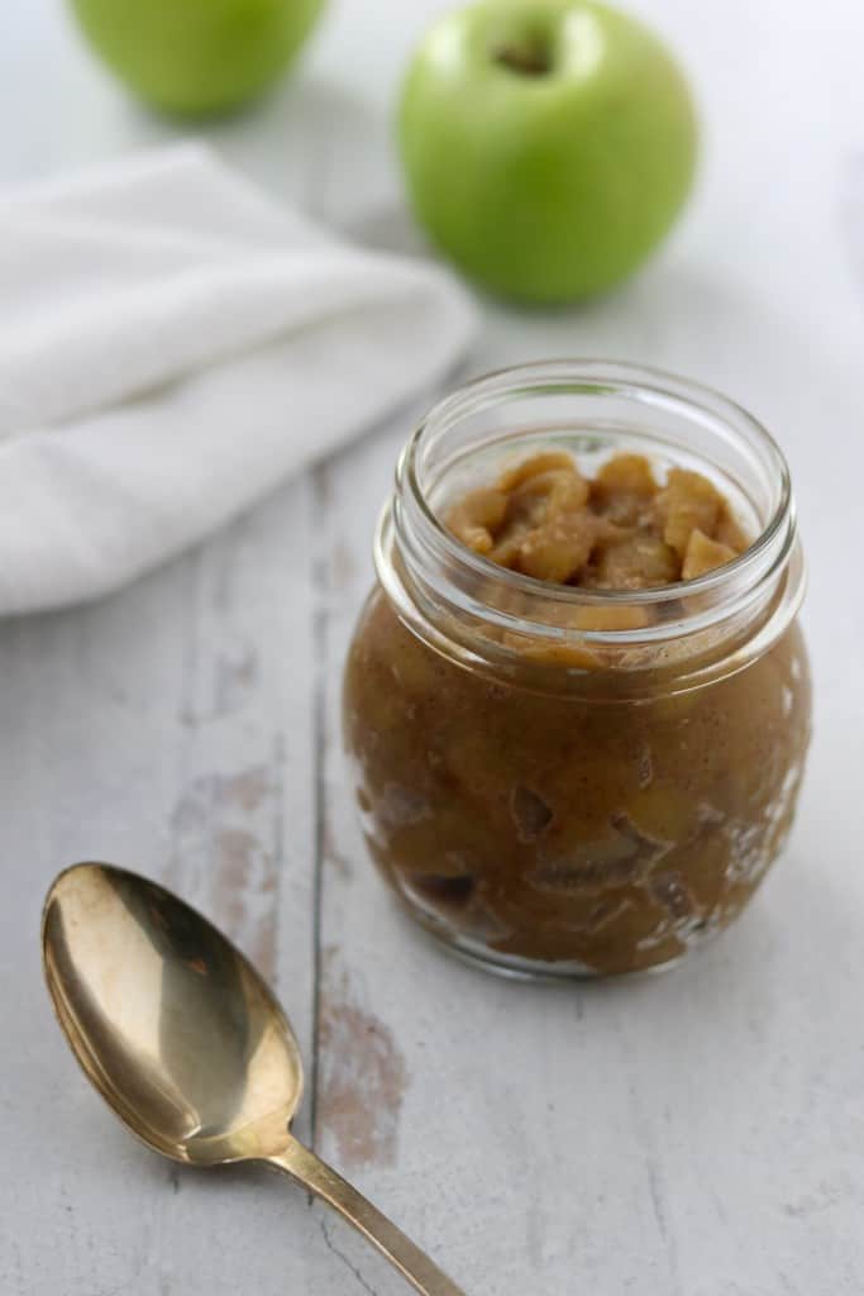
depth reading for the glass jar at (578, 694)	37.3 centimeters
the spot at pixel (354, 901) z distance from camera	43.7 centimeters
deeper object, the spot at pixel (43, 327) vs the spot at pixel (567, 725)	the spot at pixel (43, 327)
the spot at pixel (588, 492) distance from lens	41.0 centimeters
Euclidean the glass jar at (578, 694)–the spot at pixel (567, 725)	0.6 centimeters
